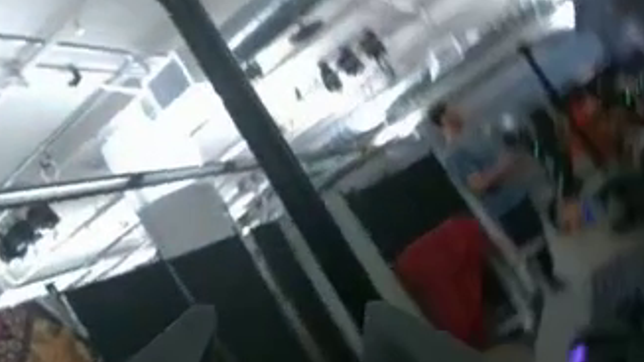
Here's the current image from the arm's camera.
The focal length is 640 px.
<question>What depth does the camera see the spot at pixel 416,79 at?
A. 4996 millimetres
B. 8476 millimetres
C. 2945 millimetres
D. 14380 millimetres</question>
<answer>A</answer>
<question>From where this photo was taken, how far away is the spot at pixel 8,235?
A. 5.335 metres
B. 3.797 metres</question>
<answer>B</answer>
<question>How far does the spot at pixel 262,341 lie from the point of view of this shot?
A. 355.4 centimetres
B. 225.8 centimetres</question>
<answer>A</answer>
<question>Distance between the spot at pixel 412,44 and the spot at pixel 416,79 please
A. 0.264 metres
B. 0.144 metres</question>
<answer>A</answer>
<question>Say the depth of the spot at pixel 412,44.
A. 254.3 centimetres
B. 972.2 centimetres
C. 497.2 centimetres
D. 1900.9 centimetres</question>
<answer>C</answer>
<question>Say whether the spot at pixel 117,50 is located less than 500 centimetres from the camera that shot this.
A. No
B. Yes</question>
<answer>B</answer>
